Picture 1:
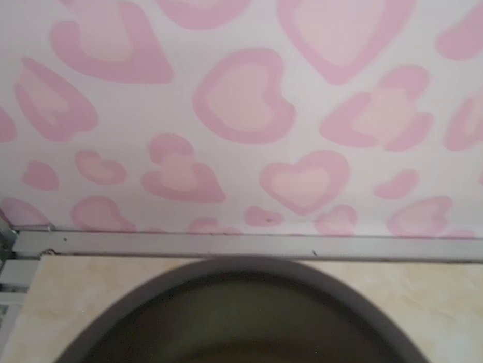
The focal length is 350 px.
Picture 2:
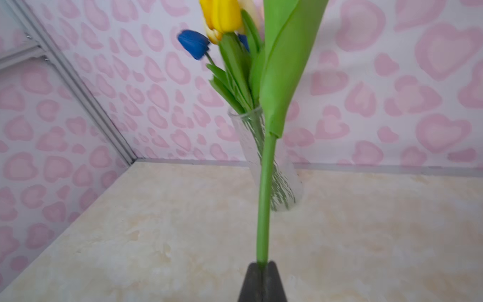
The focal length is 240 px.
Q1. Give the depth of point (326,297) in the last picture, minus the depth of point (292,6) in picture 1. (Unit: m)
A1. 0.122

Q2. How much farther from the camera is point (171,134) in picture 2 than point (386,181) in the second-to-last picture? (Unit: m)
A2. 0.428

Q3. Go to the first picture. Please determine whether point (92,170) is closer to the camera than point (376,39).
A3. nope

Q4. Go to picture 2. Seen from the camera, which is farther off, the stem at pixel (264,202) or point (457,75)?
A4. point (457,75)

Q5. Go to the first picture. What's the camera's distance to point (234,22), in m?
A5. 0.199

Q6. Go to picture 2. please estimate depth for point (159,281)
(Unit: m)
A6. 0.442

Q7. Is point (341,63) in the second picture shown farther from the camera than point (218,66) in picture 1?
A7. yep

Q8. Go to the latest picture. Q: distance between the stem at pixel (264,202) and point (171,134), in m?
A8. 0.659

